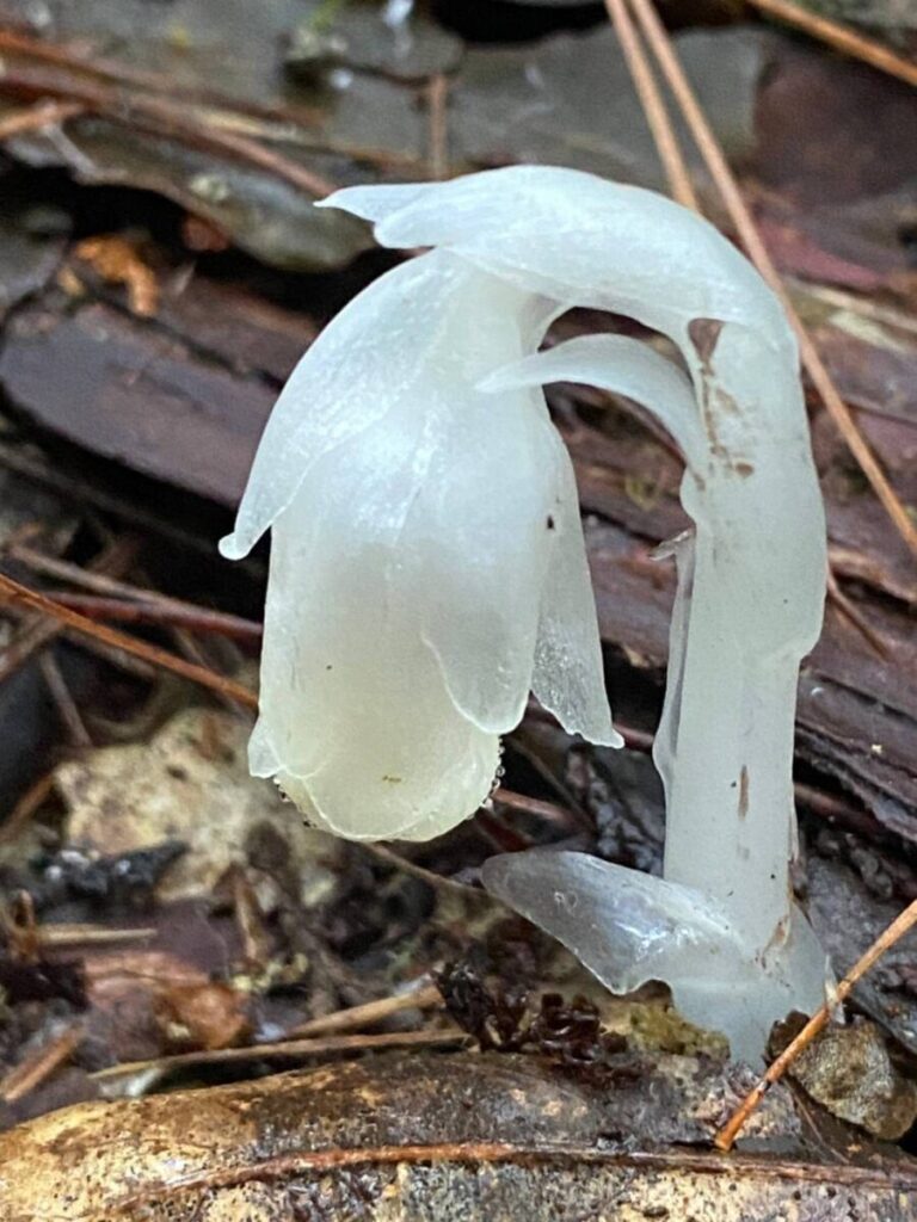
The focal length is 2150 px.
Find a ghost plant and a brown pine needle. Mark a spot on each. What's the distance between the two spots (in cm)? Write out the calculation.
Ghost plant: at (504, 565), depth ≈ 7.5 cm
Brown pine needle: at (368, 1013), depth ≈ 8.9 cm
Gap across the image ≈ 1.9 cm
Depth gap = 8.9 - 7.5 = 1.4 cm
Straight-line distance = sqrt(gap across the image^2 + depth gap^2) = sqrt(1.9^2 + 1.4^2) = 2.4 cm
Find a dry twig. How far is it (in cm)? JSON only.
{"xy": [285, 1053], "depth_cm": 8.7}
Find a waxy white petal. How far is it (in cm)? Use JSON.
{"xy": [580, 244], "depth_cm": 7.5}
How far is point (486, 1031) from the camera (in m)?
0.085
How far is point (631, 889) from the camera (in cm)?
8.2
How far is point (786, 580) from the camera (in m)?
0.078
